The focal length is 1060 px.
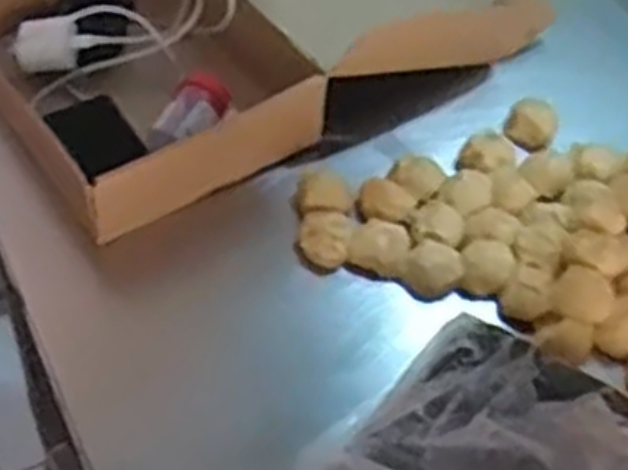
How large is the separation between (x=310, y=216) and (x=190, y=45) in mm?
194

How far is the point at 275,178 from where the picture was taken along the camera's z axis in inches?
32.43

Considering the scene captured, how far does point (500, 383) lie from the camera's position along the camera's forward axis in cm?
63.7

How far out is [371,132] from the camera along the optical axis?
34.09 inches

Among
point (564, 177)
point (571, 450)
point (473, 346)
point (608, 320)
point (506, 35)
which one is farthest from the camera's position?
point (506, 35)

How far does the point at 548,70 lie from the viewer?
3.087 feet

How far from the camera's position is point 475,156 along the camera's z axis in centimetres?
84.0

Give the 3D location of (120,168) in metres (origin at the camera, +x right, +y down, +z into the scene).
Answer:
(-0.135, -0.046, 0.734)

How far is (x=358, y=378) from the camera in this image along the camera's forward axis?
72.1 centimetres

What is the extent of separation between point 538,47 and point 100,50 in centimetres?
38.3

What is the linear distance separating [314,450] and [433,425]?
7.5 cm

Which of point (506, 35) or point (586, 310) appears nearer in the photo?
point (586, 310)

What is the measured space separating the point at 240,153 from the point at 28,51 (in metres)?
0.206

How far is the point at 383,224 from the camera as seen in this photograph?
0.790m

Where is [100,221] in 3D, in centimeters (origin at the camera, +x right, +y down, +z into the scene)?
(-15.6, -1.0, 76.3)

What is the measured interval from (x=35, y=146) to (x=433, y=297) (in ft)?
1.093

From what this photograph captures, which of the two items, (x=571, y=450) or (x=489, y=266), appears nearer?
(x=571, y=450)

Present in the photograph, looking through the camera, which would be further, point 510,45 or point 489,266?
point 510,45

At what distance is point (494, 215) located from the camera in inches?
31.70

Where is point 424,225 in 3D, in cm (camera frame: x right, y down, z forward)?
(8.1, -0.7, 79.5)

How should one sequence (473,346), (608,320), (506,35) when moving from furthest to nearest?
(506,35) → (608,320) → (473,346)

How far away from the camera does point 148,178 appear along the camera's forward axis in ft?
2.487

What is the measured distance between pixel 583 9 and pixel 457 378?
20.68 inches
